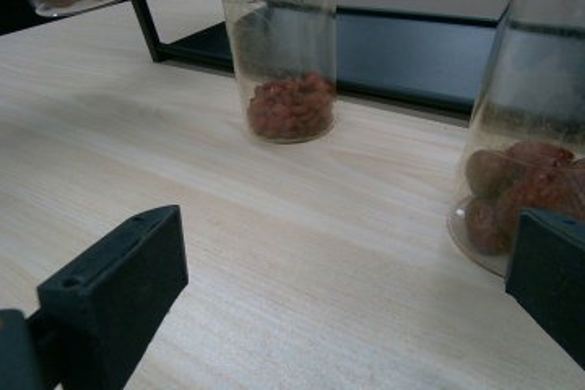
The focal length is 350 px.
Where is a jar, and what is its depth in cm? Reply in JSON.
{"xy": [281, 30], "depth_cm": 19.3}
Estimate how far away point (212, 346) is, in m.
0.132
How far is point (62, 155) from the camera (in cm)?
23.9
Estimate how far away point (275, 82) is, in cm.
21.1
